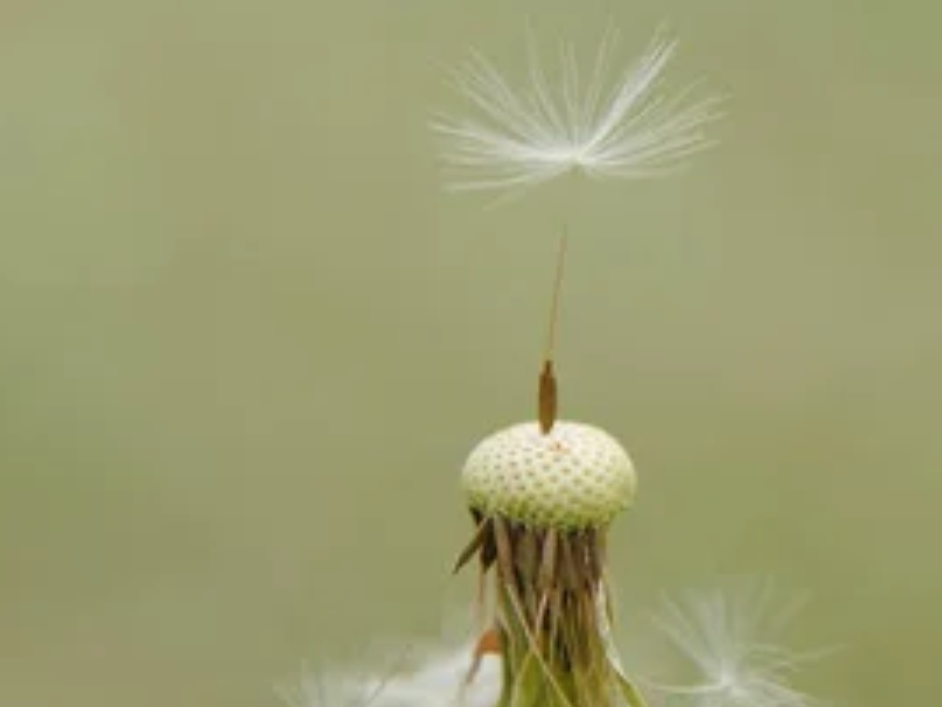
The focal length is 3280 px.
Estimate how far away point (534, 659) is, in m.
0.145
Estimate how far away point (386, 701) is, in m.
0.166
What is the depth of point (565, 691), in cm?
14.7
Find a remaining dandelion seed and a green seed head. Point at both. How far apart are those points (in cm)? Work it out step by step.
Remaining dandelion seed: at (572, 120), depth ≈ 17.3 cm
Green seed head: at (551, 477), depth ≈ 14.3 cm
Offset across the image ≈ 1.7 cm
Depth offset = 17.3 - 14.3 = 3.0 cm
Total distance = √(offset across the image² + depth offset²) = √(1.7² + 3.0²) = 3.4 cm
